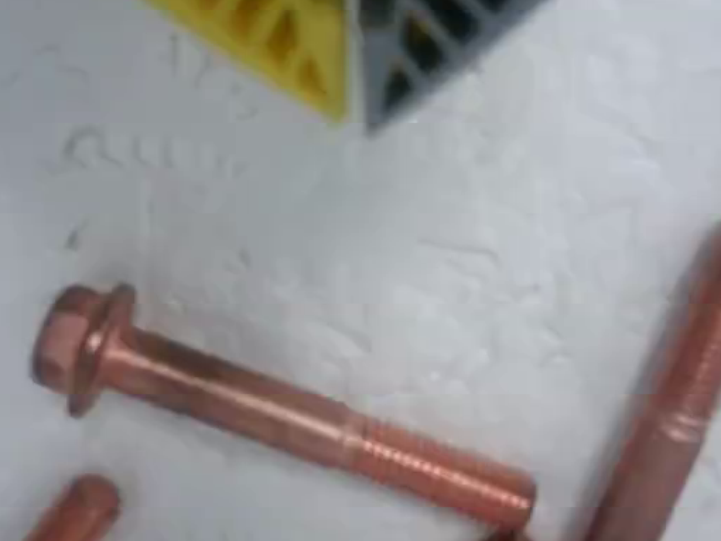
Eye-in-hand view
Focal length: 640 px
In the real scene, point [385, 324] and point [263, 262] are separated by 3.2 centimeters, point to point.
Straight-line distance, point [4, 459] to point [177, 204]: 7.2 centimeters.
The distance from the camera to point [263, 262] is 15.1 centimeters.
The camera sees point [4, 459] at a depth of 14.9 centimeters.
